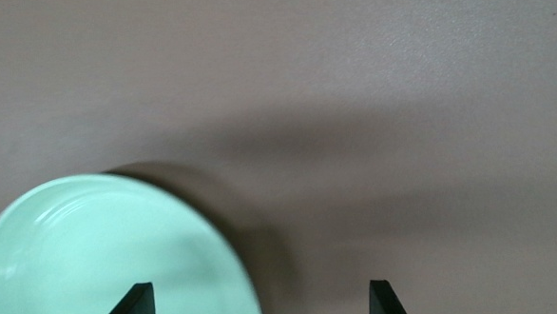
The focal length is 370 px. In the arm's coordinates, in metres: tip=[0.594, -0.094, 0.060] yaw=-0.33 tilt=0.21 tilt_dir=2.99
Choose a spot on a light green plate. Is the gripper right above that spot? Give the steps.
Light green plate: pixel (103, 257)
Where the gripper would land: (288, 237)
Error right in the image: about -0.126 m
Error up in the image: about -0.020 m
Image right, in the arm's axes = (cos(yaw), sin(yaw)) = (cos(-0.33), sin(-0.33)) = (0.946, -0.324)
Image up, in the arm's axes = (-sin(yaw), cos(yaw)) = (0.324, 0.946)
Move = error right * image right + error up * image up = -0.126 * (0.946, -0.324) + (-0.020) * (0.324, 0.946) = (-0.126, 0.022) m
New position = tip + move = (0.594, -0.094) + (-0.126, 0.022) = (0.468, -0.072) m
Length of the move = sqrt((-0.126)^2 + 0.022^2) = 0.128 m
Lined up (within 0.02 m)? 0.128 >= 0.02, so no
